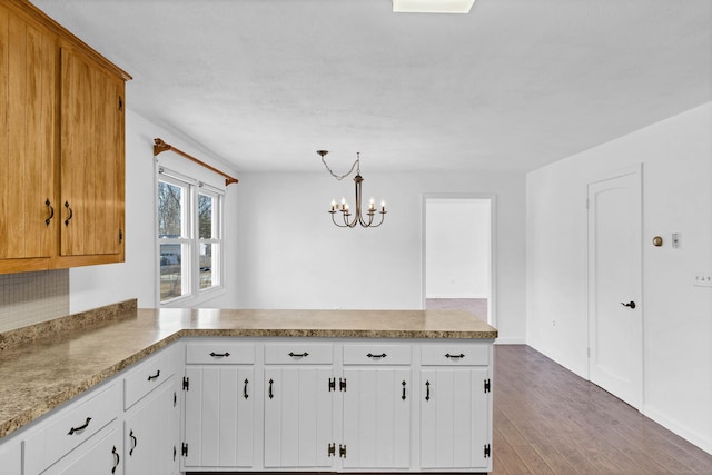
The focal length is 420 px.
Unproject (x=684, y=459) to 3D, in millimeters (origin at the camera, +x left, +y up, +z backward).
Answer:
(-2195, -1485, -2777)

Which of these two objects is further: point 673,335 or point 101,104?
point 673,335

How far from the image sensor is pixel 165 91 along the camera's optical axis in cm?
270

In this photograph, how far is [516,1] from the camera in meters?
1.66

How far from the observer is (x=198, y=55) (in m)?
2.16

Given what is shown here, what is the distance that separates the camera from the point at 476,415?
236 cm

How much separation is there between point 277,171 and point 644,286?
4.45 m

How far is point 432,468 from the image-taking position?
2.36 m

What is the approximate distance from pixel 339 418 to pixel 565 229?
12.0ft

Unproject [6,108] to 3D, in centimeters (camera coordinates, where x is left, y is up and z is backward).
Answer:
(133, 49, -158)

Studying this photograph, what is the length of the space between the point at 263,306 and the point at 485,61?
4624 mm

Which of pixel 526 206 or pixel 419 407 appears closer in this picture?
pixel 419 407

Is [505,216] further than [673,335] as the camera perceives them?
Yes

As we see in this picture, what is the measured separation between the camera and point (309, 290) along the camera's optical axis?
5.95 m

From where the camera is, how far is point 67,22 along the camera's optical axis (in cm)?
185

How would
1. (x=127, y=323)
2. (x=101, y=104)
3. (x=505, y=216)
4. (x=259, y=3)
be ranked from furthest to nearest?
(x=505, y=216)
(x=127, y=323)
(x=101, y=104)
(x=259, y=3)

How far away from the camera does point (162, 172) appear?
362 centimetres

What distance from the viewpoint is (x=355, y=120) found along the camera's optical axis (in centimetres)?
333

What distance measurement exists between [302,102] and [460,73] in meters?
1.10

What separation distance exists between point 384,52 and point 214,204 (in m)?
3.71

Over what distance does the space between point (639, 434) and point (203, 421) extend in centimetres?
314

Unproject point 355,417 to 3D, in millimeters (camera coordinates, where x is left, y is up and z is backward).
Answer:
(3, -1034, -2387)

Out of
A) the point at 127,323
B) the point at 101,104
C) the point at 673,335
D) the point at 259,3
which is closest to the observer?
the point at 259,3
